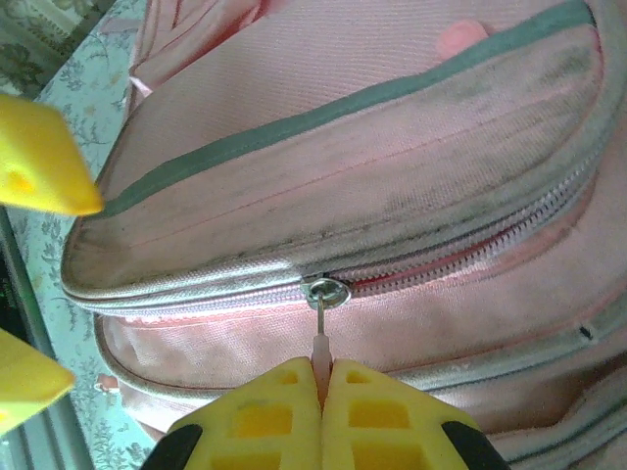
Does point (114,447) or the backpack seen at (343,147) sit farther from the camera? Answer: point (114,447)
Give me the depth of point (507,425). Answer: 110 mm
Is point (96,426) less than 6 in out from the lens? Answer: no
